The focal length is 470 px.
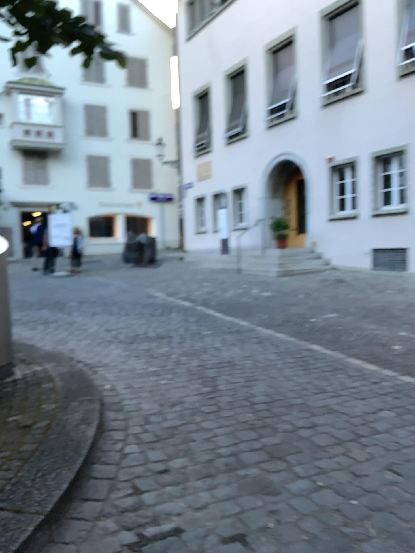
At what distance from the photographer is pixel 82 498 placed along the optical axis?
7.05 ft

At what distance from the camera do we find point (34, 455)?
2.38 m

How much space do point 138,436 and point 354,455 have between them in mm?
1286

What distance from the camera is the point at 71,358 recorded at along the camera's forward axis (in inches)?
168

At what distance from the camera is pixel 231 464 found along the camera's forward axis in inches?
102

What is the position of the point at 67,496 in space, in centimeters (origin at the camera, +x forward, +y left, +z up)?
(213, 63, -103)

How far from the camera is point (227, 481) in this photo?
2402 millimetres

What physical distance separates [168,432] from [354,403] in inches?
60.6

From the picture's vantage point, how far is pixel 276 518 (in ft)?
6.88

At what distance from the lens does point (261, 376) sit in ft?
14.0

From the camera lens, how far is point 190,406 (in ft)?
11.3

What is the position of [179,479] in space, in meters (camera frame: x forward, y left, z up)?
(2.40, 0.14, -1.07)

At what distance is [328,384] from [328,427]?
98 cm

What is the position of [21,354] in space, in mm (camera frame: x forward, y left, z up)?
(4246, 1672, -758)

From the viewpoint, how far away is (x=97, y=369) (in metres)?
4.10
